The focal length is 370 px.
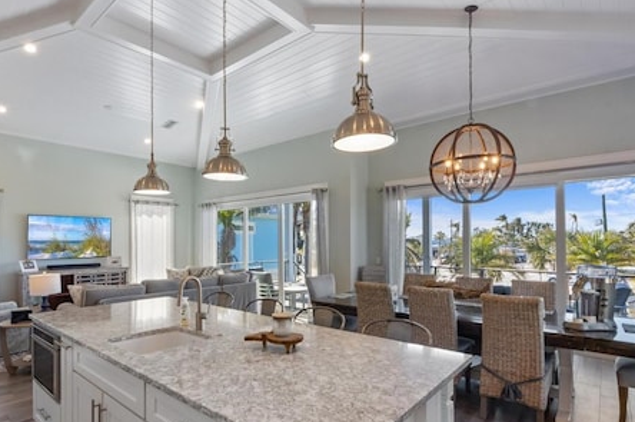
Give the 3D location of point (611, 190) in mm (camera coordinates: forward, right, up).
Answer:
(4448, 3309, 196)

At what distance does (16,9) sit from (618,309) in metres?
6.81

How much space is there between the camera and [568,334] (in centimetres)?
263

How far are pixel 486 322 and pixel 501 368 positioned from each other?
0.35 m

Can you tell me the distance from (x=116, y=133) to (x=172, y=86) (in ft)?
6.55

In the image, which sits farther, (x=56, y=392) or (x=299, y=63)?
(x=299, y=63)

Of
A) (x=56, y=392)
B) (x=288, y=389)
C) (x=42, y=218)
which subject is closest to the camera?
(x=288, y=389)

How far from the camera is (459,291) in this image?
12.3ft

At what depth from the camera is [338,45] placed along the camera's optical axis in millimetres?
3932

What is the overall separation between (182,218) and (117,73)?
382 centimetres

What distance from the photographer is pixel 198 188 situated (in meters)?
8.03

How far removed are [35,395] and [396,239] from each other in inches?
181

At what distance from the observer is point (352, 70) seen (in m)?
4.41

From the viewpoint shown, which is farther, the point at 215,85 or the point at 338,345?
the point at 215,85

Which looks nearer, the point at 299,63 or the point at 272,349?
the point at 272,349

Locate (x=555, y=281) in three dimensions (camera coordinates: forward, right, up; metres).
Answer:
(4.64, 2.89, -0.88)

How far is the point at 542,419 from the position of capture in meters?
2.64

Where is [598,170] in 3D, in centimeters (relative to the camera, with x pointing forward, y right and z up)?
(440, 312, 42)

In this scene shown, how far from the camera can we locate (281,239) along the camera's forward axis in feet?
21.7

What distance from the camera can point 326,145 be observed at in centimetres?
599

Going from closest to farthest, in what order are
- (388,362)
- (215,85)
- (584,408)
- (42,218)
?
(388,362) < (584,408) < (215,85) < (42,218)

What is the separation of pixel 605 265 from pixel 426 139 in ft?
8.64

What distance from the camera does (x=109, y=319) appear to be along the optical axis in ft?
7.50
